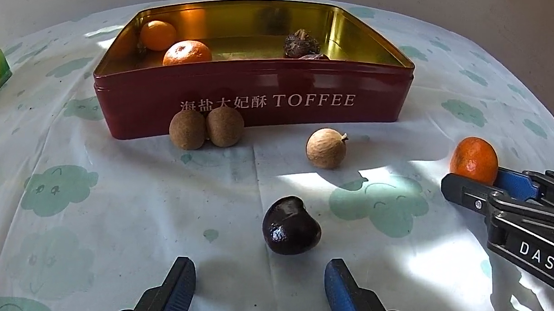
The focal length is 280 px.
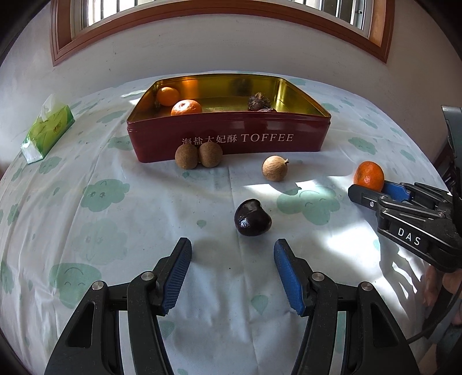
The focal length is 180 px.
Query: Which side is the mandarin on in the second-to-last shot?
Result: right
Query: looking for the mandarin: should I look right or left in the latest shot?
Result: right
